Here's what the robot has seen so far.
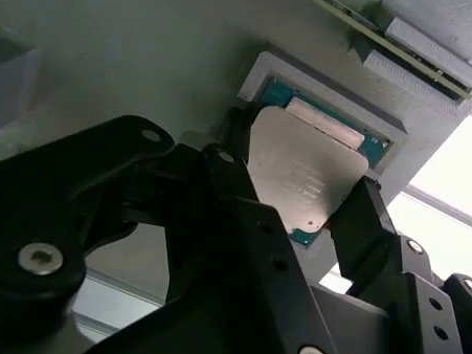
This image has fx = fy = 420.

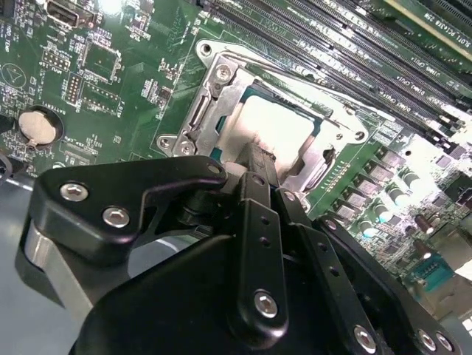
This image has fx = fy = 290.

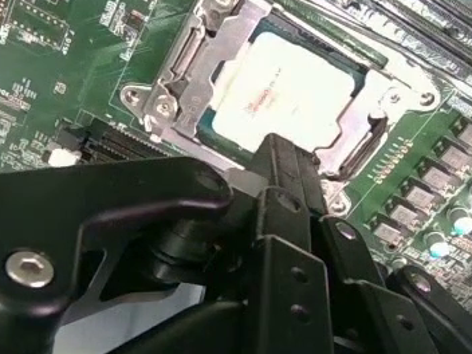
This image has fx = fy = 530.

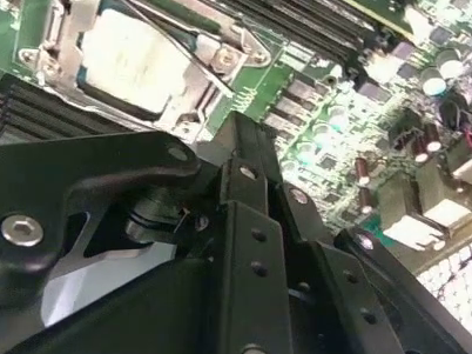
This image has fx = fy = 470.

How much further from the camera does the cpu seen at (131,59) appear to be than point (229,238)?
110mm.
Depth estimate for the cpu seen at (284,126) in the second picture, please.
153mm.
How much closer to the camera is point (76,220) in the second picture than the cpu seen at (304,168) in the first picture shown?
80mm.
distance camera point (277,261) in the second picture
79mm.
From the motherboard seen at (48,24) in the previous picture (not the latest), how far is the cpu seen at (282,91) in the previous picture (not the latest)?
88mm.
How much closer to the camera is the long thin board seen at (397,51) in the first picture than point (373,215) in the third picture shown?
114mm.
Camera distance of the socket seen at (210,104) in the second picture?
152mm.
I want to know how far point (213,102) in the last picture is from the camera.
217mm.
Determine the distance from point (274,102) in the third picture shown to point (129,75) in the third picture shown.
56mm.
